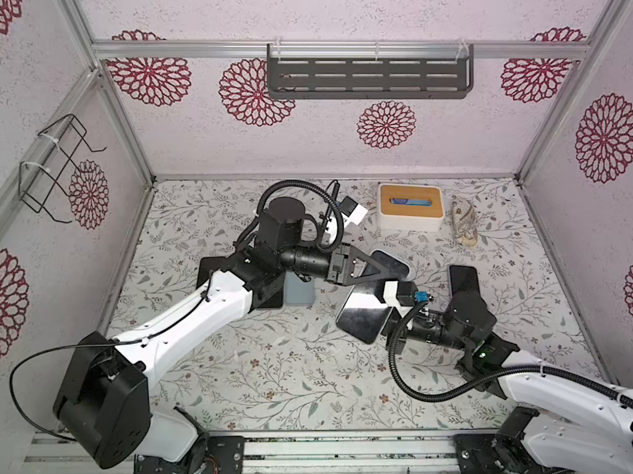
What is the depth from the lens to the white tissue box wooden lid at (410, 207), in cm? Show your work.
True span ≈ 13.7 cm
Edges: (410, 183), (410, 231)
Span in pixels = 231 - 183 = 48 px
Focal length ≈ 400 px
Distance = focal length · true span / span in pixels = 400 · 13.7 / 48 = 114.2 cm
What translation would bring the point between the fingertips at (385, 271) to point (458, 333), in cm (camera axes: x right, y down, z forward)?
10.6, 9.1, -4.8
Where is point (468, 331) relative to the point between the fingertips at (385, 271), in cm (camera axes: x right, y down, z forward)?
11.7, 8.5, -5.8
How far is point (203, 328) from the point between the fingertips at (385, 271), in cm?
30.6
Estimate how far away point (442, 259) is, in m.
1.050
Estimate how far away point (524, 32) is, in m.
0.933
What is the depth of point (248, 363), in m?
0.876
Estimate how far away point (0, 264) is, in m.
0.701
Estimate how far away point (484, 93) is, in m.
1.062
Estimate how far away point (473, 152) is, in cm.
122.8
